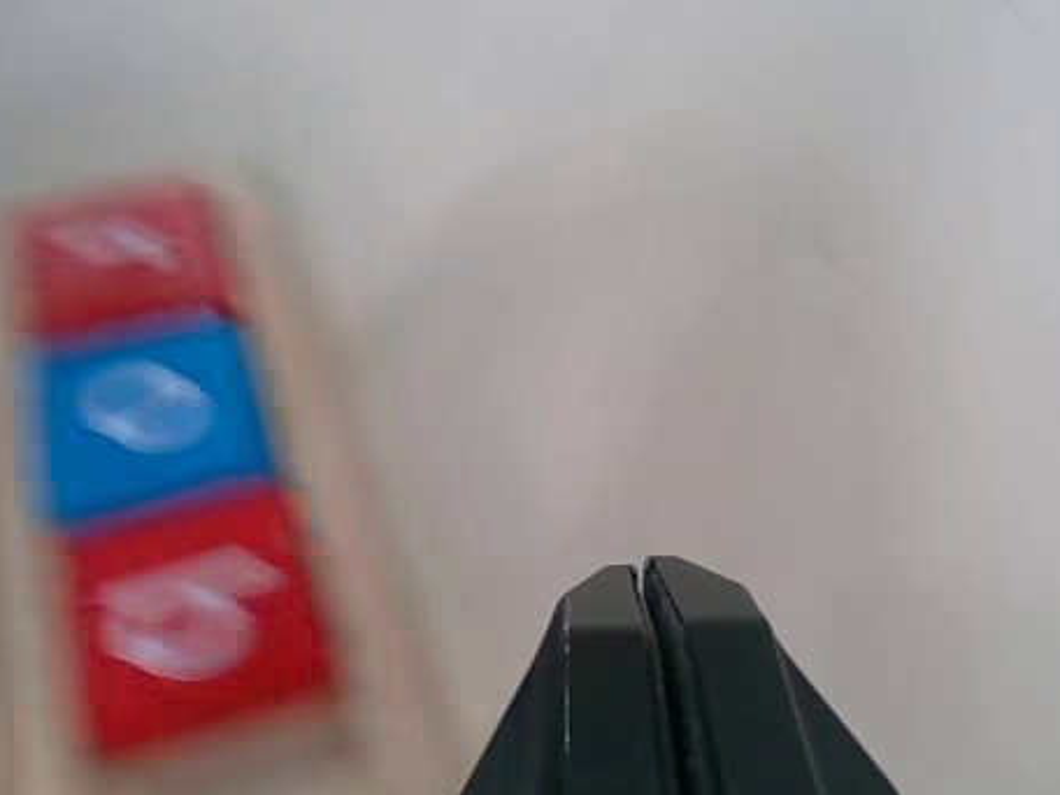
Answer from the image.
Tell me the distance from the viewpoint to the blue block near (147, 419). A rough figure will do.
5 inches.
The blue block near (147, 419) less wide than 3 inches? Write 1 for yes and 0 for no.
1
